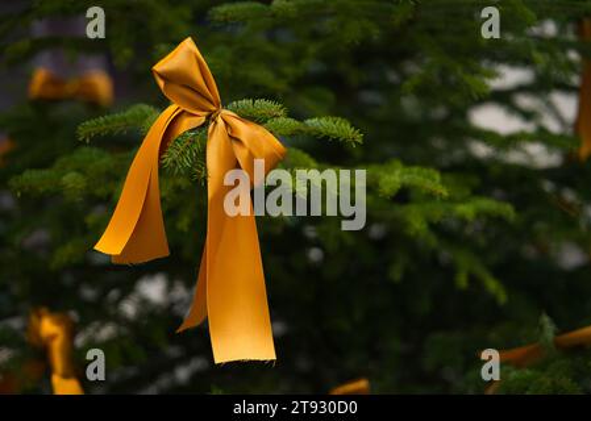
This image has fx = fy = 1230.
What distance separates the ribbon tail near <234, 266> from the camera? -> About 807 mm.
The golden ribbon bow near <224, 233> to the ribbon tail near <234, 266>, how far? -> About 23 mm.
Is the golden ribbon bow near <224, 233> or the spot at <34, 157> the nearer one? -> The golden ribbon bow near <224, 233>.
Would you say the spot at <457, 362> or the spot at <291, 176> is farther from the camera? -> The spot at <457, 362>.
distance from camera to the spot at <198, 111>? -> About 813 mm.
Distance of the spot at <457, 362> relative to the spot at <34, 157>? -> About 419 mm.
